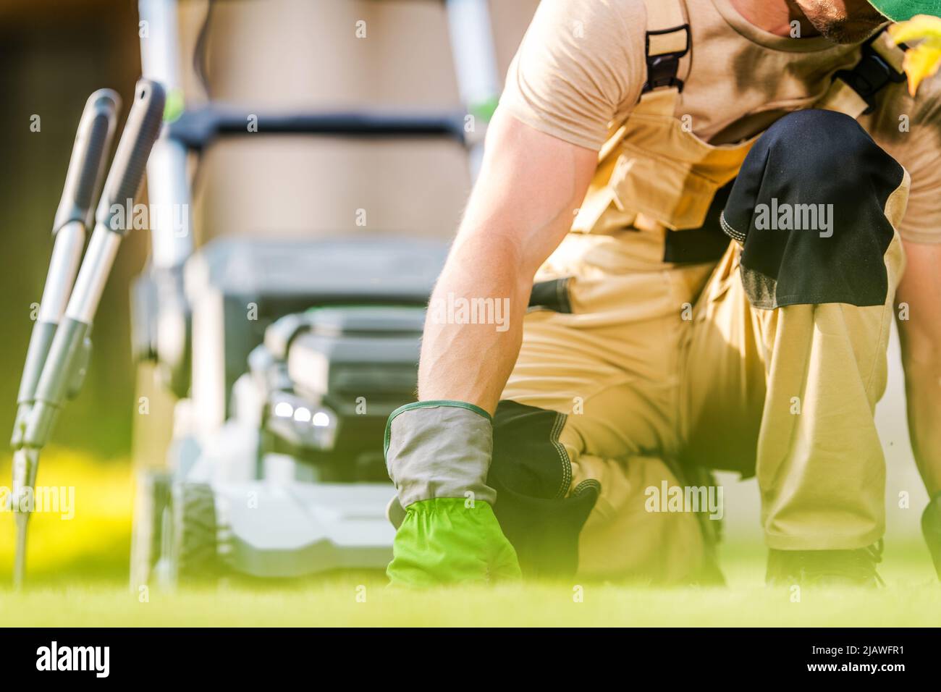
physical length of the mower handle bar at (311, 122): 0.4 metres
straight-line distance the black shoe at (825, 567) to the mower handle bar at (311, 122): 1.0 metres
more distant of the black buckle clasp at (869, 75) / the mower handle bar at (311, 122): the mower handle bar
